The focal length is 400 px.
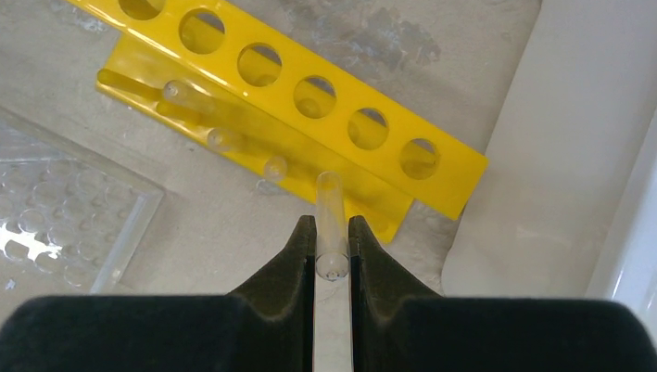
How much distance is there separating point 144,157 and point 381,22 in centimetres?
19.6

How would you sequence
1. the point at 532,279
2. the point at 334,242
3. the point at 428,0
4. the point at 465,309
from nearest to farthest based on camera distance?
the point at 465,309
the point at 334,242
the point at 532,279
the point at 428,0

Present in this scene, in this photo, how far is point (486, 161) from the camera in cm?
21.4

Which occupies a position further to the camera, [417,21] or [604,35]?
[417,21]

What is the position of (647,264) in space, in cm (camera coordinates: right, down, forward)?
(10.9, 2.7, 13.2)

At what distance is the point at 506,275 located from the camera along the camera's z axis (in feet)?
0.72

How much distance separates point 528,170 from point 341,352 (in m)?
0.19

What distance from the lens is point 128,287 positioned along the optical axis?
0.29 m

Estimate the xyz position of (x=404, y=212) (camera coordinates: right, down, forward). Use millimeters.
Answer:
(56, 20, 293)

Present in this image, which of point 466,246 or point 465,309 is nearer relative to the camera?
point 465,309

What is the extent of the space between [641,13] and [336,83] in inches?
5.86

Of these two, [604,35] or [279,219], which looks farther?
[279,219]

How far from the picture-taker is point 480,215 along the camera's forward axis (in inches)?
10.79

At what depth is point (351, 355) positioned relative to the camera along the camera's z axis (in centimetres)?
5.3

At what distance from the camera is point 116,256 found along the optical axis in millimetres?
286

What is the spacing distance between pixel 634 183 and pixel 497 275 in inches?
4.17

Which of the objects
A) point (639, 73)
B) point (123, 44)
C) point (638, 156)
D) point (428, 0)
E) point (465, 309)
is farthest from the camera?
point (428, 0)

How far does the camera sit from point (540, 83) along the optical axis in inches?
10.06

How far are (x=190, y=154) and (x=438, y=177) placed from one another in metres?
0.17

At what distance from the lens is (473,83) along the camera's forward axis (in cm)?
30.3

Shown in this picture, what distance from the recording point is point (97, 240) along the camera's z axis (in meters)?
0.28

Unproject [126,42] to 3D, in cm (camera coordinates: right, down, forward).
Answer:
(-13.2, -9.4, 26.2)
